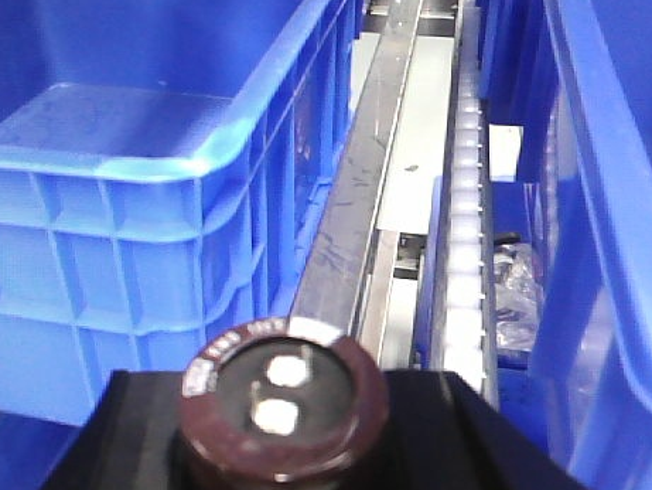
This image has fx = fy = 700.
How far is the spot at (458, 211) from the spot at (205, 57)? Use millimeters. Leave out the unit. 287
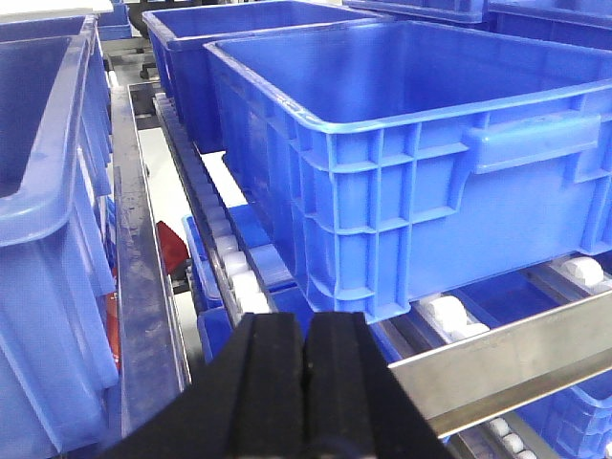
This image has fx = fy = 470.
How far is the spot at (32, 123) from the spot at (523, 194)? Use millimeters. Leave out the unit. 574
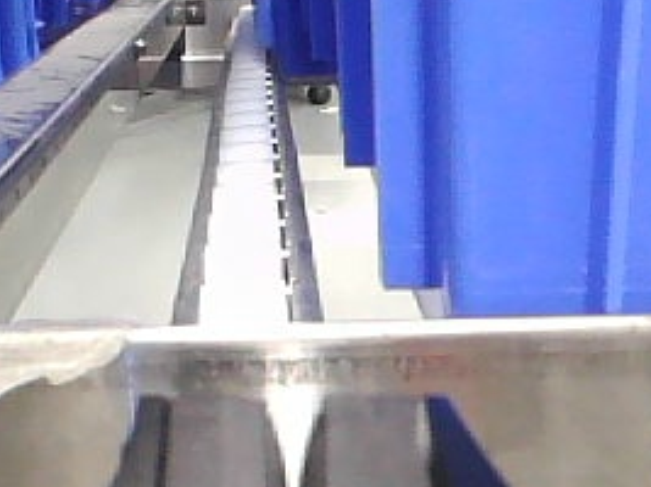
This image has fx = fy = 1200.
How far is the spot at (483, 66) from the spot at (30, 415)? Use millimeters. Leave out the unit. 103
